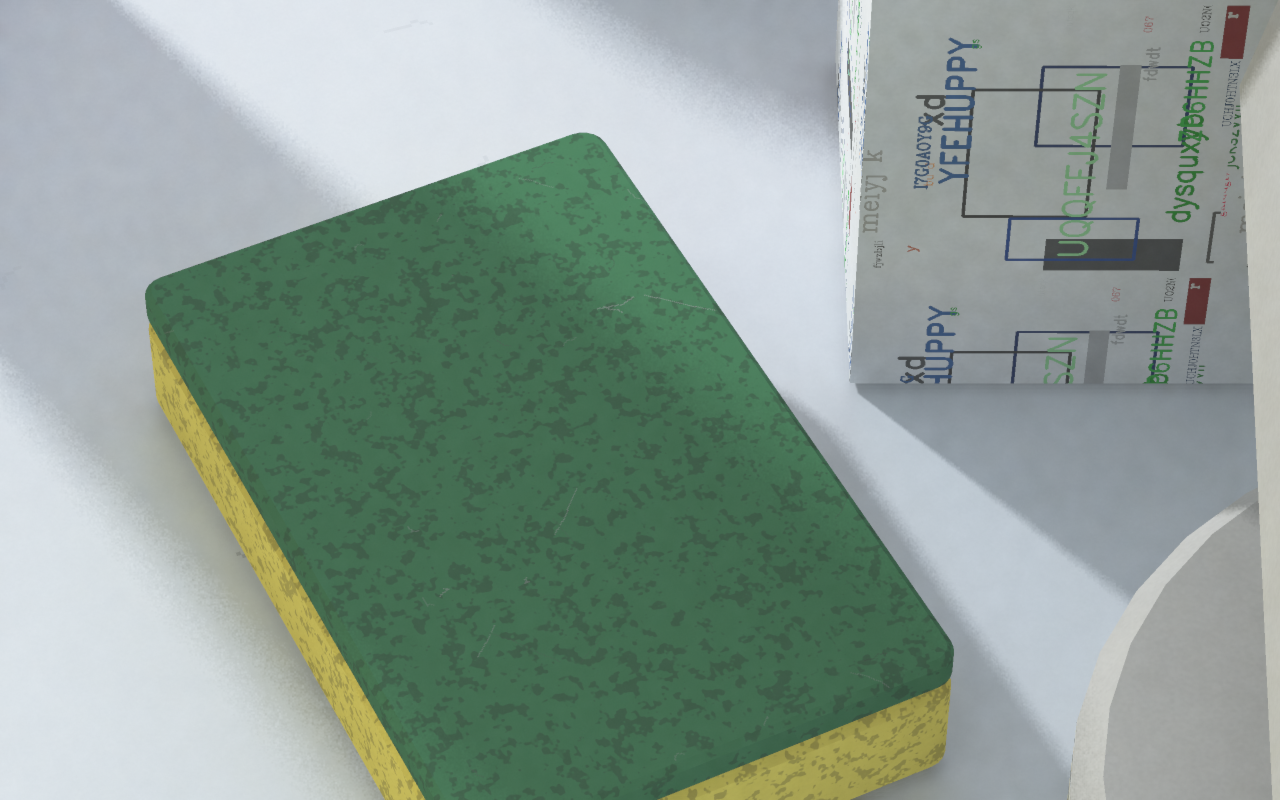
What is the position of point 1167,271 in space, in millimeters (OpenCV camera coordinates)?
(76, -19, 653)

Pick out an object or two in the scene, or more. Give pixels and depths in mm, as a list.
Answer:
- sponge (543, 503): 624 mm

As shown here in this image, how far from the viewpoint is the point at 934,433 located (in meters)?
0.665

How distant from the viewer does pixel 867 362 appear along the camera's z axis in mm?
667

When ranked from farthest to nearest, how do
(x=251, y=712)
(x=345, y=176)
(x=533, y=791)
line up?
(x=345, y=176) → (x=251, y=712) → (x=533, y=791)

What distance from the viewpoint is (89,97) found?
712mm

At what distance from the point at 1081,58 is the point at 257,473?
0.419 ft

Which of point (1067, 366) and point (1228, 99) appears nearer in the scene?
point (1228, 99)

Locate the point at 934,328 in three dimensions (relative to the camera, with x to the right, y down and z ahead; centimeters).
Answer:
(4.3, -1.0, 66.2)

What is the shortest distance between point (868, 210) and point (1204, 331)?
56 millimetres

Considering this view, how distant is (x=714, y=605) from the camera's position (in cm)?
61.2

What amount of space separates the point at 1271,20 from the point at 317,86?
204 millimetres

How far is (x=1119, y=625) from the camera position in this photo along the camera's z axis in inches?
23.66

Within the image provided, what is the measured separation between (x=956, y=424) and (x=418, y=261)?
0.083 meters

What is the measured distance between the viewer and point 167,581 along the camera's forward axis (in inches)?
25.44

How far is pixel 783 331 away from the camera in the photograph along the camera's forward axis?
0.679 metres

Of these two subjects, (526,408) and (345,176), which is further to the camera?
(345,176)

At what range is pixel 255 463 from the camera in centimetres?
62.8
